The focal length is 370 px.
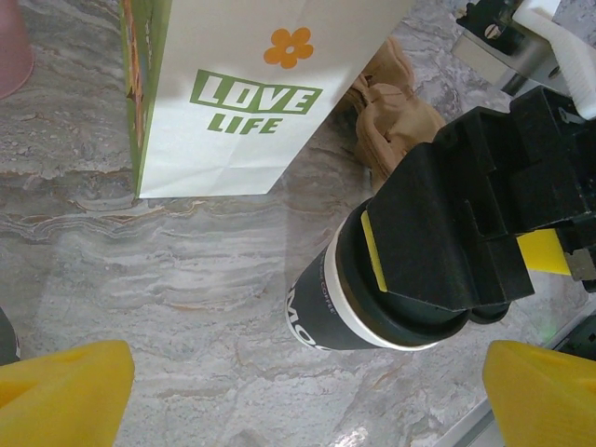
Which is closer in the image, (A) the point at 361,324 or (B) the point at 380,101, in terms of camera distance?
(A) the point at 361,324

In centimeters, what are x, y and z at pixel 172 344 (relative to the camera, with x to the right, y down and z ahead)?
(-9.0, 8.3, 25.1)

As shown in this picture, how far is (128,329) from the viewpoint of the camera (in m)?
0.244

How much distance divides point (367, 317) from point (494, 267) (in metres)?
0.087

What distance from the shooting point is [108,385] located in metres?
0.083

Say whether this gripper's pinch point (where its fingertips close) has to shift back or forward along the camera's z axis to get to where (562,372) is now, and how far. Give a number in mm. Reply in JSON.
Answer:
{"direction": "back", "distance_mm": 22}

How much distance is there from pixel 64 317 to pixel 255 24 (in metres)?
0.210

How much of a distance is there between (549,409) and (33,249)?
28.4cm

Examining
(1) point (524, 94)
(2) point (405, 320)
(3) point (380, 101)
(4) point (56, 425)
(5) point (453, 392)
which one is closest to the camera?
(4) point (56, 425)

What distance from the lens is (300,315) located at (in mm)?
260

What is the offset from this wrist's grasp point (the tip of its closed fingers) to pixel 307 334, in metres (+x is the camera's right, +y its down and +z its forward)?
(0.002, 0.044, 0.167)

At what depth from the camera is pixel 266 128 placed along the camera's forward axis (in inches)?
9.23

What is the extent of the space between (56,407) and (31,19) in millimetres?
368

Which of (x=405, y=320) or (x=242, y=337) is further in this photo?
(x=242, y=337)

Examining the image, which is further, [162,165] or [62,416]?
[162,165]

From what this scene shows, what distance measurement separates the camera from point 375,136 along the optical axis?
1.112ft

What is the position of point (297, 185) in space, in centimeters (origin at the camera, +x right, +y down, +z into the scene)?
(-0.5, -3.7, 35.1)

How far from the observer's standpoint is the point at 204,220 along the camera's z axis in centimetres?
29.8

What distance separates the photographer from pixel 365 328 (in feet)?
0.629

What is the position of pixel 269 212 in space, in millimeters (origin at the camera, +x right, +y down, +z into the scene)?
(-29, -10, 326)

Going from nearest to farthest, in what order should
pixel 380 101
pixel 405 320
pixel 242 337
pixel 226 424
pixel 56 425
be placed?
pixel 56 425, pixel 405 320, pixel 226 424, pixel 242 337, pixel 380 101

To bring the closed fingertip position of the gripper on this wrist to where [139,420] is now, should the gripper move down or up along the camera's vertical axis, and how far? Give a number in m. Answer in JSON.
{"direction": "down", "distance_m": 0.088}

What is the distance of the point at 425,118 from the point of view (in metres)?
0.389

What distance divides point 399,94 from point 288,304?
9.64 inches

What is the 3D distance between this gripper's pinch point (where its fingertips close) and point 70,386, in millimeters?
52

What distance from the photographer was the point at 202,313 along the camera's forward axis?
0.879ft

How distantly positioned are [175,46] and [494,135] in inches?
5.47
